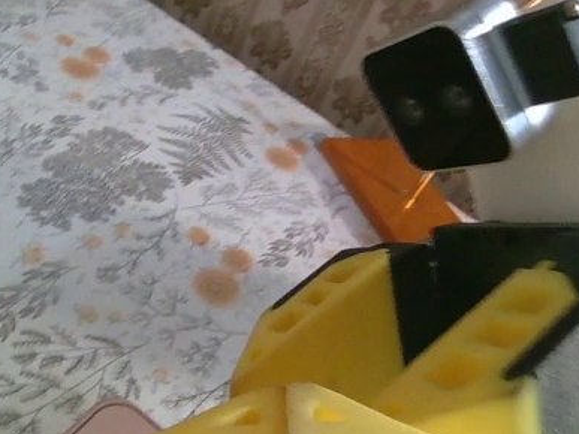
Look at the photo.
Guess how far the spot at 42,389 is from the lens. Use inches. 14.1
Camera distance of the spot at 8,433? Use inches. 13.1
how about the spot at 552,282, is it farther than 11 inches from the camera no
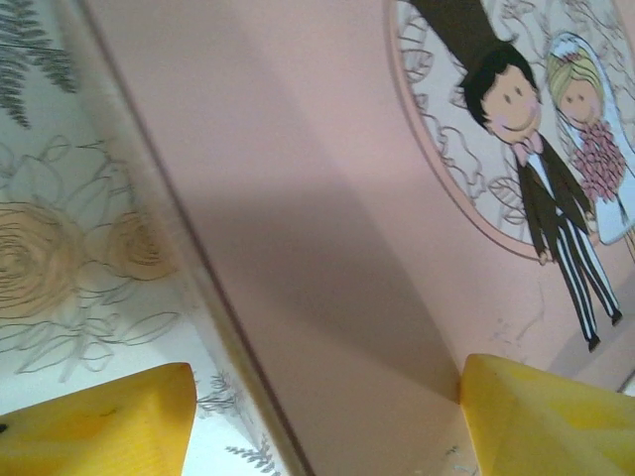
Guess how far the spot at 52,38 is from the lens. Use inches. 5.3
Camera distance of the spot at 225,410? Use inches. 5.9
how about the spot at 53,22, is it farther than 4 inches from the camera yes
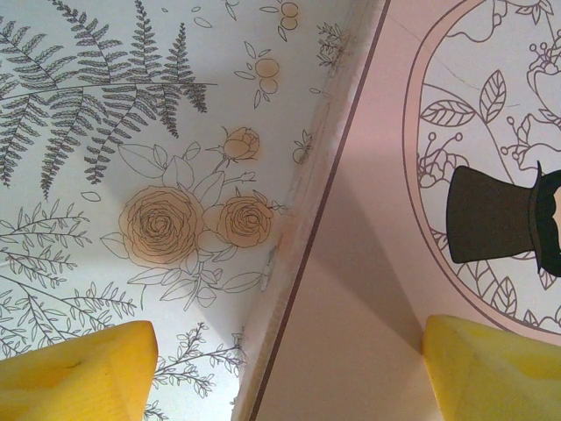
Guess how far the spot at 336,26 is from the lens. Use inches. 7.5
Camera distance of the spot at 67,43? Use inches. 6.6
how about the spot at 86,140, is it farther than 3 inches from the camera yes
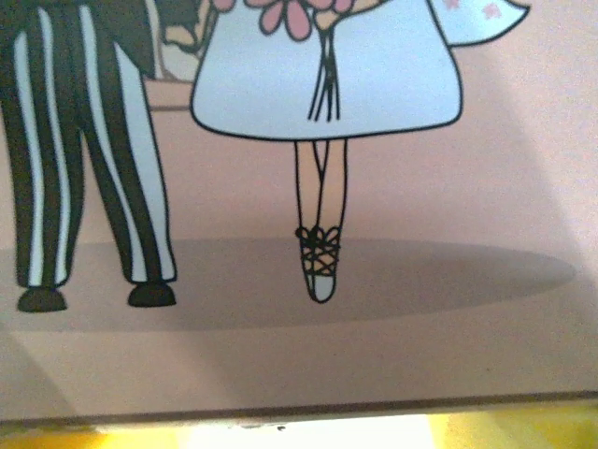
Guess how far the spot at 205,370 is from the lens. Use inches. 1.9
Camera distance of the spot at 49,123? Use inches. 1.8
how about the spot at 101,85, is it farther than 3 inches from the camera no
